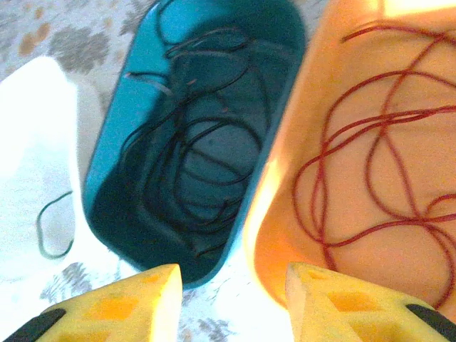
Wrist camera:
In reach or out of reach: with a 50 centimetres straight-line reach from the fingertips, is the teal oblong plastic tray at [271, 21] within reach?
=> Yes
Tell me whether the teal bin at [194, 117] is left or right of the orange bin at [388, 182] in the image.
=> left
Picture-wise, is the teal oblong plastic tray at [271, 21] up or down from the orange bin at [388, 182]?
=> up
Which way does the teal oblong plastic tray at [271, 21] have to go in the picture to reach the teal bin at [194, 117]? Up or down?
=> down
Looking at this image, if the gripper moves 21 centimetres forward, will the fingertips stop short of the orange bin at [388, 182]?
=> No
